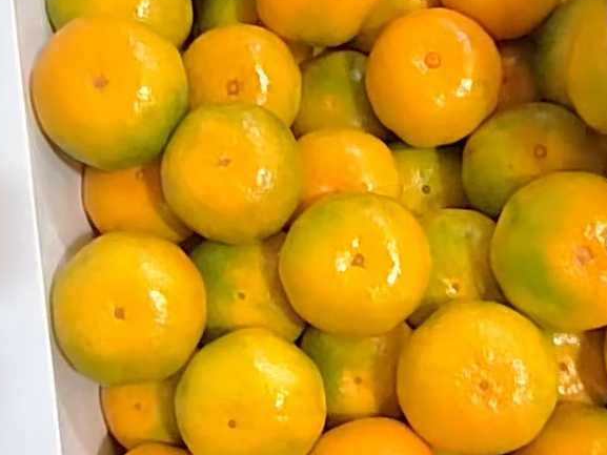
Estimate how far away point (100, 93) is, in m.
0.329
